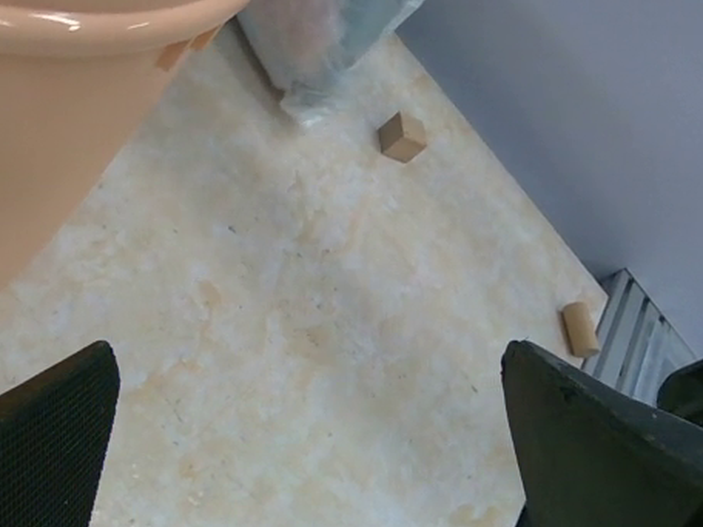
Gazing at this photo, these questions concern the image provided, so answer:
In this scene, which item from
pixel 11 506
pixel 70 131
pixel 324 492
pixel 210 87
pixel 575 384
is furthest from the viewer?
pixel 210 87

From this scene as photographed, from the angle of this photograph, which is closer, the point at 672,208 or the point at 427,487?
the point at 427,487

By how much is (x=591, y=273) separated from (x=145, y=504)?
2.138 ft

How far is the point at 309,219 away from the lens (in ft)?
1.69

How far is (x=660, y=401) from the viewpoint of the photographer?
51.6 cm

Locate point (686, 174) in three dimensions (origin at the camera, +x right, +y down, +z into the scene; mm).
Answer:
(358, -95, 735)

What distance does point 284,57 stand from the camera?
1.614 feet

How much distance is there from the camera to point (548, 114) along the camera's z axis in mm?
773

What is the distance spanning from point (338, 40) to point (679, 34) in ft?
1.30

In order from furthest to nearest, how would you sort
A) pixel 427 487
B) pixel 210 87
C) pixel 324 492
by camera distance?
pixel 210 87, pixel 427 487, pixel 324 492

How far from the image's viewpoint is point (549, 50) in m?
0.74

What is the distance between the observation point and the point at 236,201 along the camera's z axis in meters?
0.48

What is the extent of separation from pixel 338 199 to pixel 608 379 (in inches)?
13.43

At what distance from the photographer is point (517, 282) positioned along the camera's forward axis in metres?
0.66

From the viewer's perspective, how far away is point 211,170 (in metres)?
0.47

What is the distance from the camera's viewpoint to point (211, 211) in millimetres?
457

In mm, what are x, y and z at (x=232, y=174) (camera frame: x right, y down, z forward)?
(-88, -65, 485)

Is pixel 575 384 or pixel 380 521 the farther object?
pixel 380 521

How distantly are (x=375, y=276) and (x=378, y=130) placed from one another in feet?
0.55

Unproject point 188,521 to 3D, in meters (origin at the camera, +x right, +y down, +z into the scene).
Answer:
(-0.087, 0.138, 0.349)

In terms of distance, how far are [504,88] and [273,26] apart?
0.38 metres

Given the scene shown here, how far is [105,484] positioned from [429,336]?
0.29 metres
